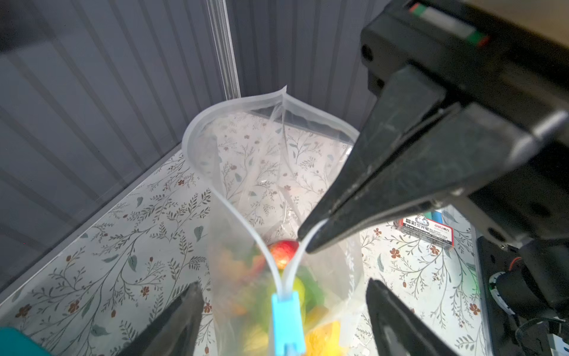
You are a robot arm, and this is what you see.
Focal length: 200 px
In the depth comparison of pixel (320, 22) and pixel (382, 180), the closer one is pixel (382, 180).
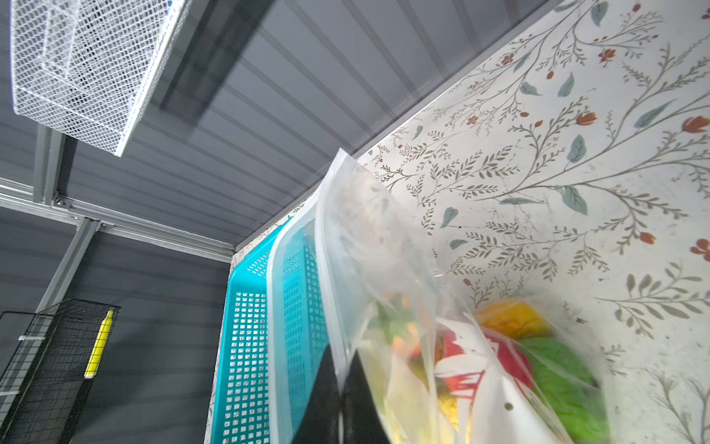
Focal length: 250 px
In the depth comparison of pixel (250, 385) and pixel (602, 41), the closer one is pixel (602, 41).
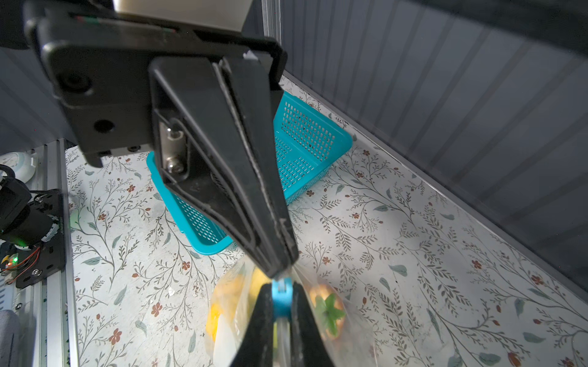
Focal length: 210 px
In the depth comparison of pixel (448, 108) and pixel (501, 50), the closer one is pixel (501, 50).
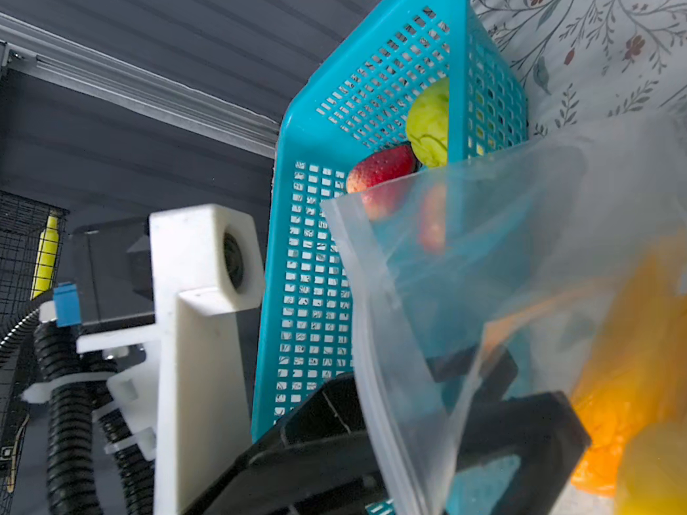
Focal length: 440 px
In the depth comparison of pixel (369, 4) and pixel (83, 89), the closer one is pixel (369, 4).
